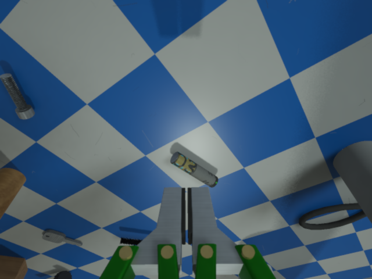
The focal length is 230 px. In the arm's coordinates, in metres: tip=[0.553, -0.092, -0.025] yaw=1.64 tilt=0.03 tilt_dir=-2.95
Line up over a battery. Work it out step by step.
Battery: pixel (193, 169)
Where the gripper would land: (186, 119)
Offset right in the picture ≈ 0.006 m
Offset up in the picture ≈ -0.041 m
Picture right, in the arm's axes = (cos(yaw), sin(yaw)) = (cos(1.64), sin(1.64)) = (-0.069, 0.998)
Picture up, in the arm's axes = (-sin(yaw), cos(yaw)) = (-0.998, -0.069)
Move = offset right · picture right + offset up · picture up = 0.006 · (-0.069, 0.998) + (-0.041) · (-0.998, -0.069) = (0.041, 0.009) m
Target = tip + move = (0.553, -0.092) + (0.041, 0.009) = (0.594, -0.083) m
Distance to move = √(0.041² + 0.009²) = 0.042 m
Lined up before the move (within 0.02 m)? 0.042 ≥ 0.02, so no
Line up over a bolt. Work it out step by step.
Bolt: pixel (16, 97)
Where the gripper would land: (186, 119)
Offset right in the picture ≈ -0.102 m
Offset up in the picture ≈ 0.021 m
Picture right, in the arm's axes = (cos(yaw), sin(yaw)) = (cos(1.64), sin(1.64)) = (-0.069, 0.998)
Picture up, in the arm's axes = (-sin(yaw), cos(yaw)) = (-0.998, -0.069)
Move = offset right · picture right + offset up · picture up = -0.102 · (-0.069, 0.998) + 0.021 · (-0.998, -0.069) = (-0.014, -0.103) m
Target = tip + move = (0.553, -0.092) + (-0.014, -0.103) = (0.539, -0.195) m
Distance to move = √((-0.014)² + (-0.103)²) = 0.104 m
Lined up before the move (within 0.02 m)? 0.104 ≥ 0.02, so no
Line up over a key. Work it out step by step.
Key: pixel (59, 237)
Where the gripper would land: (186, 119)
Offset right in the picture ≈ -0.146 m
Offset up in the picture ≈ -0.163 m
Picture right, in the arm's axes = (cos(yaw), sin(yaw)) = (cos(1.64), sin(1.64)) = (-0.069, 0.998)
Picture up, in the arm's axes = (-sin(yaw), cos(yaw)) = (-0.998, -0.069)
Move = offset right · picture right + offset up · picture up = -0.146 · (-0.069, 0.998) + (-0.163) · (-0.998, -0.069) = (0.173, -0.134) m
Target = tip + move = (0.553, -0.092) + (0.173, -0.134) = (0.726, -0.226) m
Distance to move = √(0.173² + (-0.134)²) = 0.219 m
Lined up before the move (within 0.02 m)? 0.219 ≥ 0.02, so no
